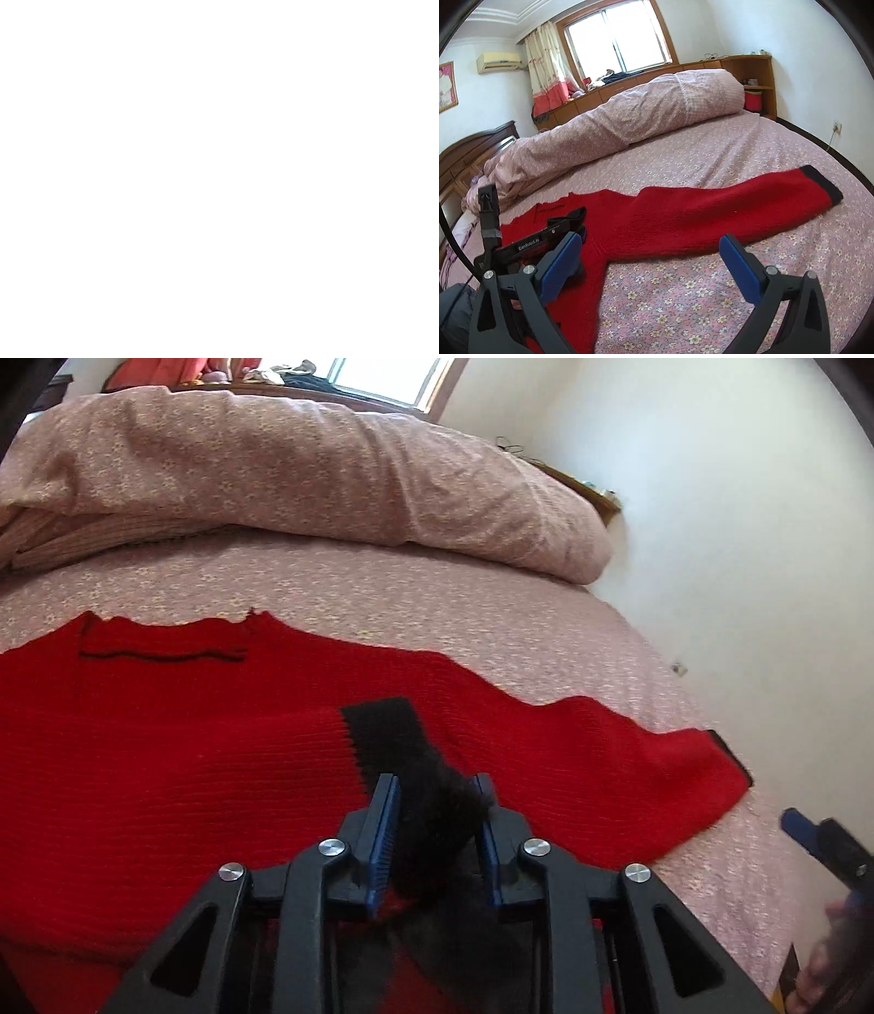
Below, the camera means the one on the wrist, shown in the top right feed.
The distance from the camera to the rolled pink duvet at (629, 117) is 19.5 inches.
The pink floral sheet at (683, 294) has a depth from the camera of 6.0 inches.
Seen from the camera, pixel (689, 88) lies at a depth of 20.2 inches.
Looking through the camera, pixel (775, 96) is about 45.8 inches away.
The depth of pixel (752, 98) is 53.8 inches.
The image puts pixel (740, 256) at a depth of 3.0 inches.
